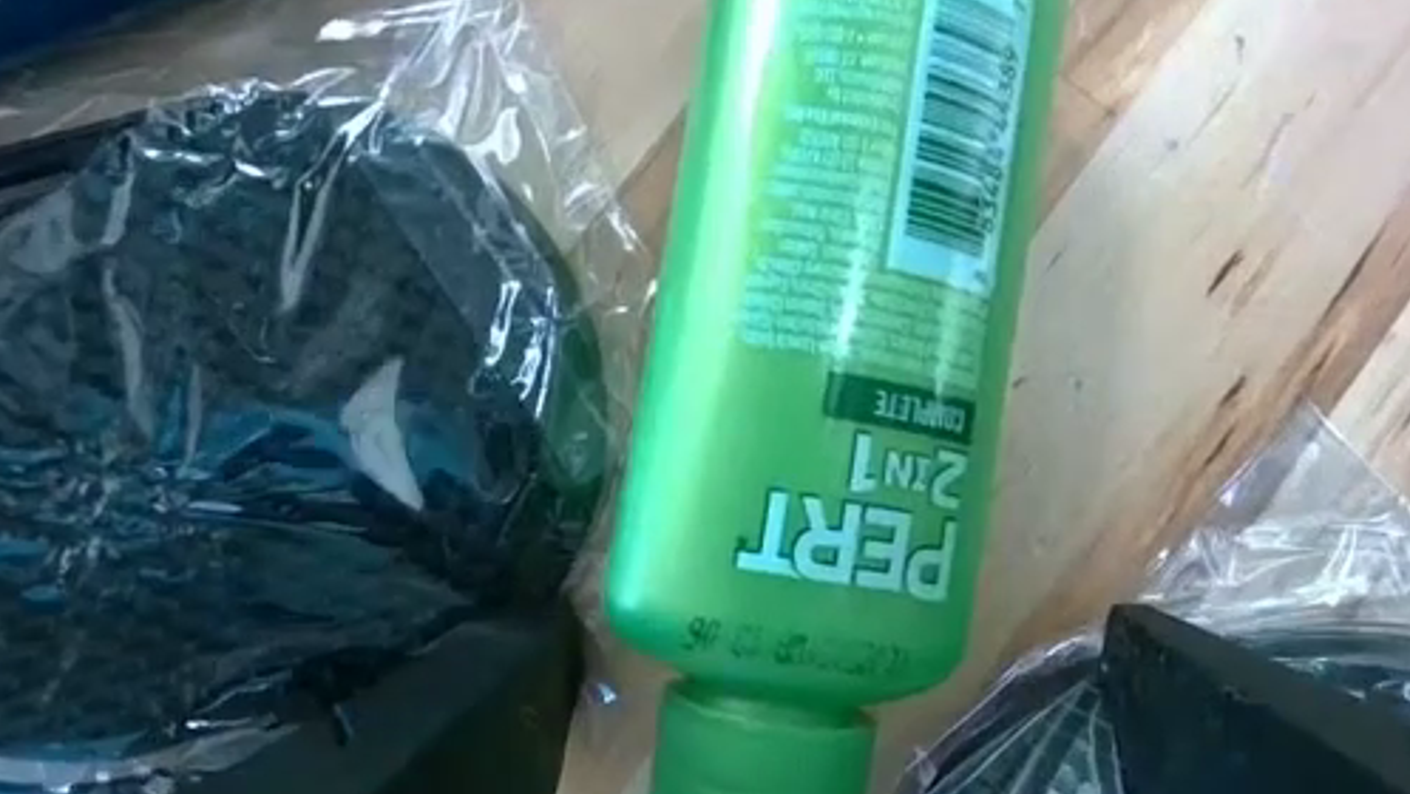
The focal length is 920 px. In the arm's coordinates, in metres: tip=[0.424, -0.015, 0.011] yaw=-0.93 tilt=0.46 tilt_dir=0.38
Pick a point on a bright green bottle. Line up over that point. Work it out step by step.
Bright green bottle: pixel (815, 350)
Where the gripper would land: (837, 658)
Offset right in the image ≈ -0.010 m
Offset up in the image ≈ 0.027 m
Image right, in the arm's axes = (cos(yaw), sin(yaw)) = (cos(-0.93), sin(-0.93)) = (0.598, -0.802)
Image up, in the arm's axes = (-sin(yaw), cos(yaw)) = (0.802, 0.598)
Move = offset right · image right + offset up · image up = -0.010 · (0.598, -0.802) + 0.027 · (0.802, 0.598) = (0.016, 0.024) m
Goal = tip + move = (0.424, -0.015) + (0.016, 0.024) = (0.440, 0.009) m
Distance to move = √(0.016² + 0.024²) = 0.029 m
Lined up already (within 0.02 m)? 0.029 ≥ 0.02, so no
